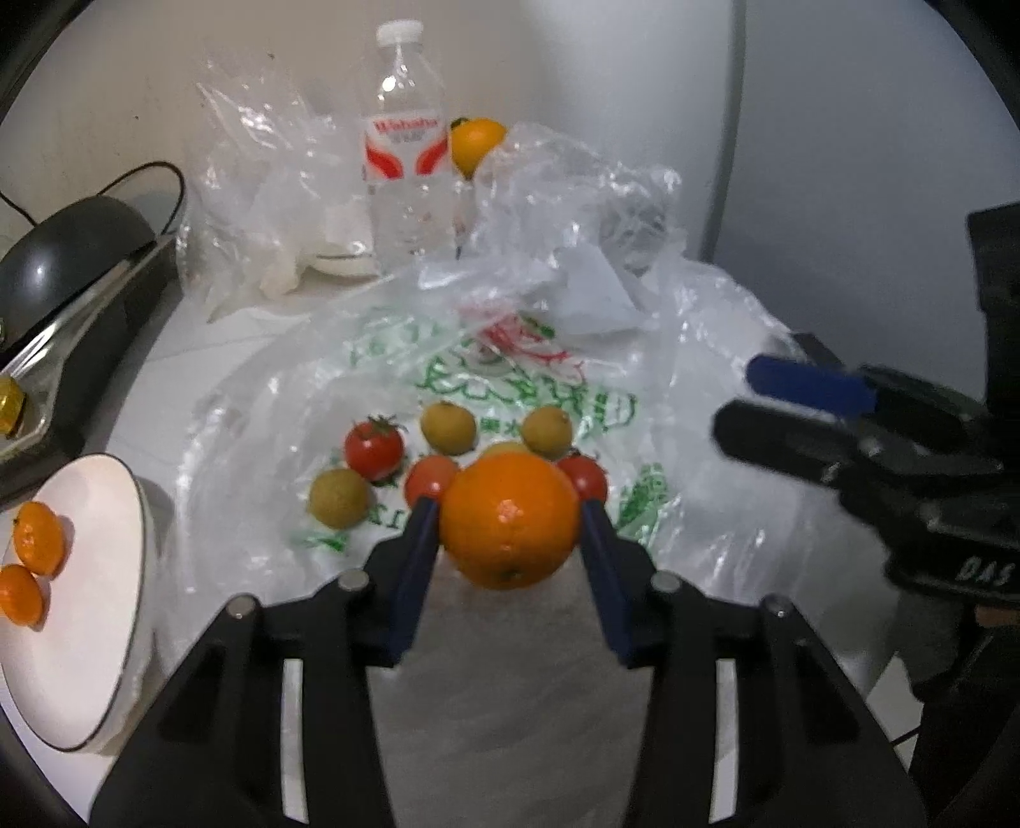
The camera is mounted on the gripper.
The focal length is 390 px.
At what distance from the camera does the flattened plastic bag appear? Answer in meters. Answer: 0.12 meters.
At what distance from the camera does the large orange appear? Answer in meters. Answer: 0.10 meters.
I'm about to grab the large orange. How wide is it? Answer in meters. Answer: 0.04 meters.
